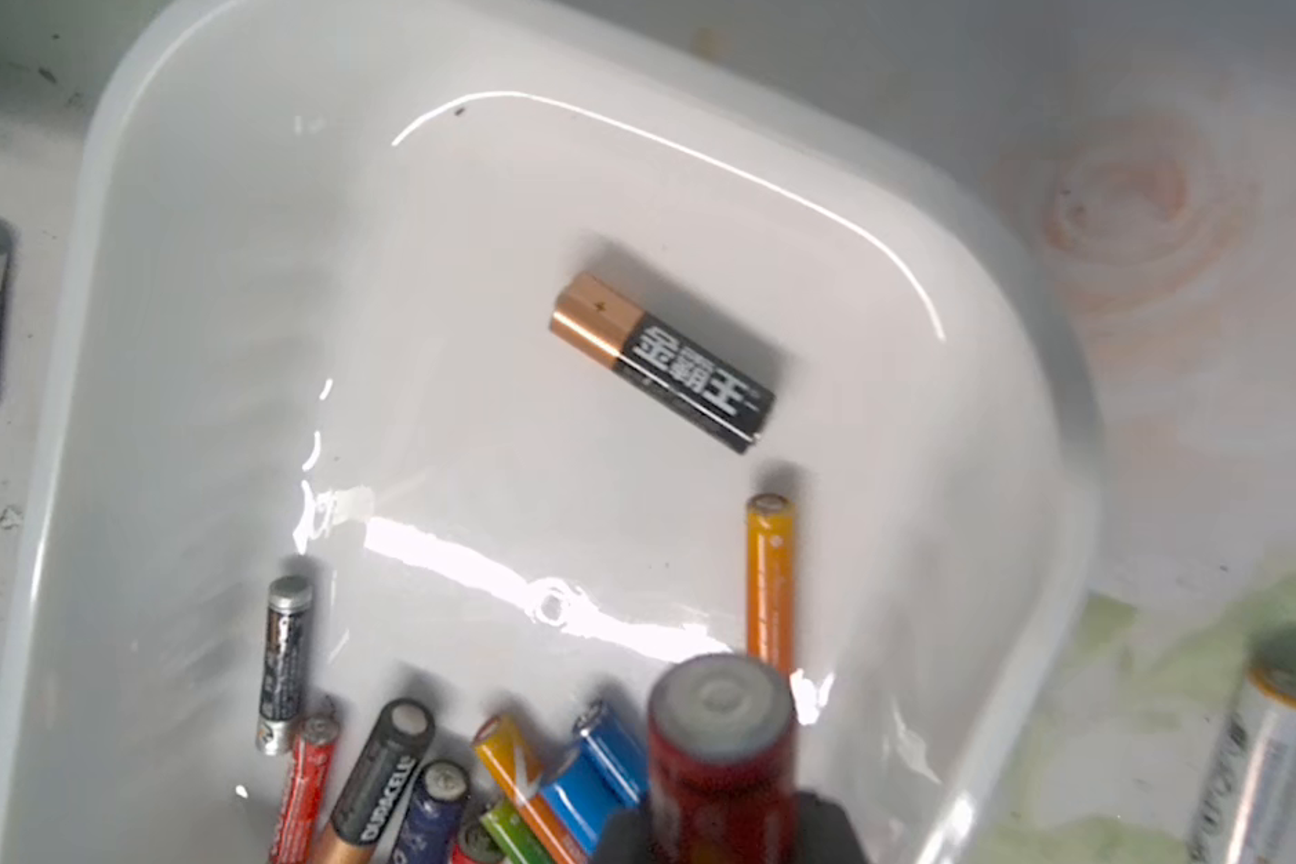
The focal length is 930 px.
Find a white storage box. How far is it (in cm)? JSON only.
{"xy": [381, 140], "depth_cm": 20.9}
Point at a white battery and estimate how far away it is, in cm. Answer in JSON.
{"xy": [1264, 744], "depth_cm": 18.6}
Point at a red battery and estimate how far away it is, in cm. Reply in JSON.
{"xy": [722, 715], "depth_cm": 8.3}
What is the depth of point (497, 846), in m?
0.230
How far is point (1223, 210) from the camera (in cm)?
17.9
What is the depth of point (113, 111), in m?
0.142
